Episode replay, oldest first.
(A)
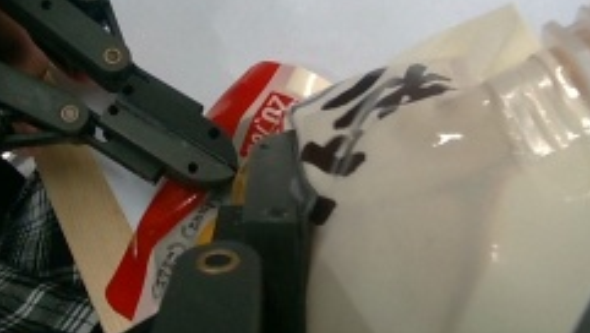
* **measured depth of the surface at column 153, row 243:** 15.3cm
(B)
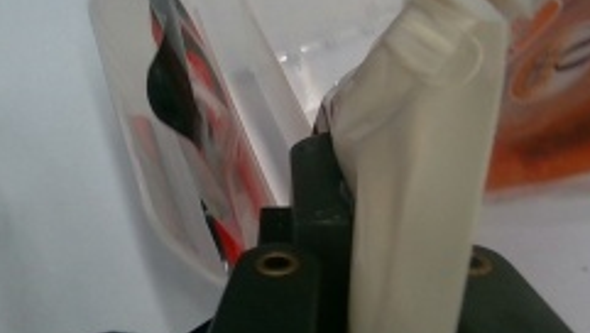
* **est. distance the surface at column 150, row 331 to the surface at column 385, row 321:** 20.5cm
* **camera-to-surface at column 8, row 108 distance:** 30.8cm
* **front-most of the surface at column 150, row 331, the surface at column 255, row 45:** the surface at column 150, row 331
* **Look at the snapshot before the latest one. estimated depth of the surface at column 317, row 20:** 18.7cm
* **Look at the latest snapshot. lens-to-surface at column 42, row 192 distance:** 28.2cm
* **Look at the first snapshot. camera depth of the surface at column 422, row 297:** 6.5cm
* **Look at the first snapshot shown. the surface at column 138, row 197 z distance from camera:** 18.5cm
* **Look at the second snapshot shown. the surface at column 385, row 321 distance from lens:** 6.5cm
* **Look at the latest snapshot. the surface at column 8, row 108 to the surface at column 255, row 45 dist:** 15.0cm
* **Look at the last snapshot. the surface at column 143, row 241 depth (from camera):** 26.6cm
